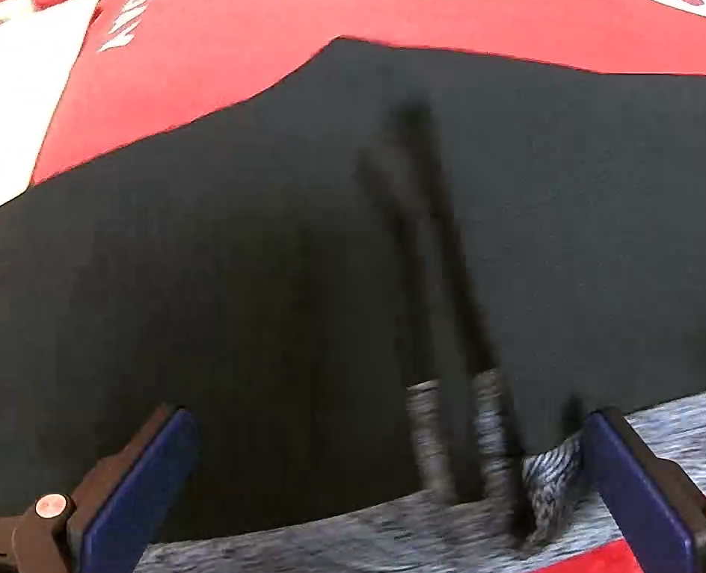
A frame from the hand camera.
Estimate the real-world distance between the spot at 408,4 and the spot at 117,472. 291 mm
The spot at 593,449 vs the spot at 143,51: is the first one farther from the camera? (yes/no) no
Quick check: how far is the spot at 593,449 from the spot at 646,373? 30 mm
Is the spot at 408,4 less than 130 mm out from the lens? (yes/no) no
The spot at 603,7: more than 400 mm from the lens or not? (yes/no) no
